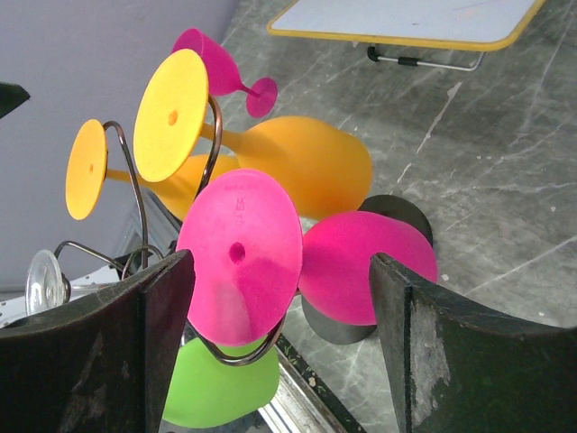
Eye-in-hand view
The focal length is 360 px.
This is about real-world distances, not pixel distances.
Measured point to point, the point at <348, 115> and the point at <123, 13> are 45 cm apart.
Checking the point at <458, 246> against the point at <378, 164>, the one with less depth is the point at <458, 246>.
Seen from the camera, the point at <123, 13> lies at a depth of 63 cm.
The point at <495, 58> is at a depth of 41 cm.
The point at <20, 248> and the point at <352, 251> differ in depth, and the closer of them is the point at <352, 251>.
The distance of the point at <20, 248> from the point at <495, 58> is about 91 cm.
